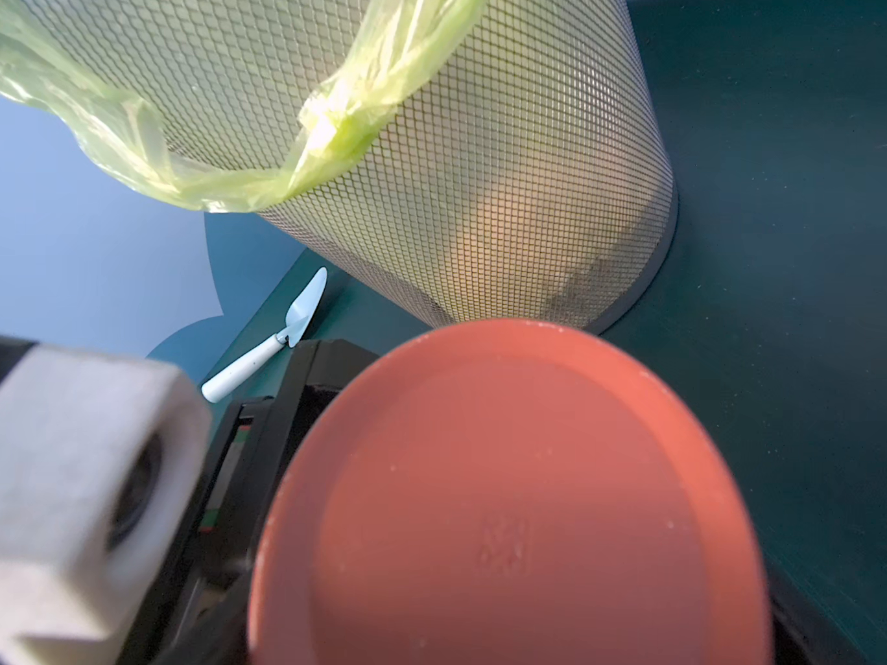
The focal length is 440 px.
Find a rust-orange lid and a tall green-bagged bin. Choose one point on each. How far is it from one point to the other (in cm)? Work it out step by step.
Rust-orange lid: at (511, 555), depth ≈ 6.6 cm
Tall green-bagged bin: at (403, 96), depth ≈ 13.8 cm
Offset across the image ≈ 10.2 cm
Depth offset = 13.8 - 6.6 = 7.2 cm
Total distance = √(offset across the image² + depth offset²) = √(10.2² + 7.2²) = 12.5 cm
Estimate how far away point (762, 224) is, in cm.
26.2
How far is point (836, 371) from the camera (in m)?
0.206
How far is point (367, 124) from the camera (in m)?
0.143
